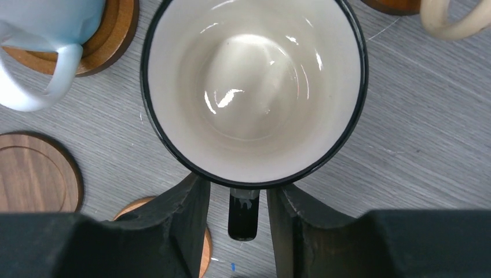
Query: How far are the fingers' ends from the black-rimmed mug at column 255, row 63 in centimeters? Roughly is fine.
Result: 6 centimeters
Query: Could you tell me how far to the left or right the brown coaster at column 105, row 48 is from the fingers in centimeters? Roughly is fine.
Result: 10 centimeters left
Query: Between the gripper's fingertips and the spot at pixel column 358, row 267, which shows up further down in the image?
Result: the spot at pixel column 358, row 267
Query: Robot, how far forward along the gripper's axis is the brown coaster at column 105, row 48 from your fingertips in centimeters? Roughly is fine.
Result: 9 centimeters
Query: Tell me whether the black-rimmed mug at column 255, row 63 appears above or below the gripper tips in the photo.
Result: above
